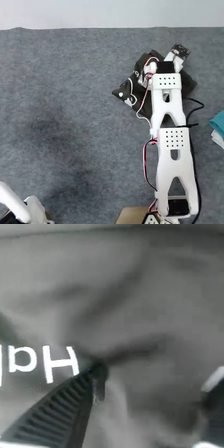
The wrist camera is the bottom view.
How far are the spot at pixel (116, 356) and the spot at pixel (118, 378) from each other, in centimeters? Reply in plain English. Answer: As the crow flies, the spot at pixel (116, 356) to the spot at pixel (118, 378) is 1 cm.
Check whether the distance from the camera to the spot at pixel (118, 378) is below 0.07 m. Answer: No.
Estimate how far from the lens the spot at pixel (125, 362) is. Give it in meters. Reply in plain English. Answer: The distance between the lens and the spot at pixel (125, 362) is 0.12 m.
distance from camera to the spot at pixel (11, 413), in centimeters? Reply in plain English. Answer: The camera sees the spot at pixel (11, 413) at a depth of 13 cm.
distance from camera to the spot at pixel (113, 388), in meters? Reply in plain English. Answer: From the viewpoint of this photo, the spot at pixel (113, 388) is 0.12 m away.
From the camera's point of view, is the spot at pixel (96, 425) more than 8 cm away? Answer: Yes.
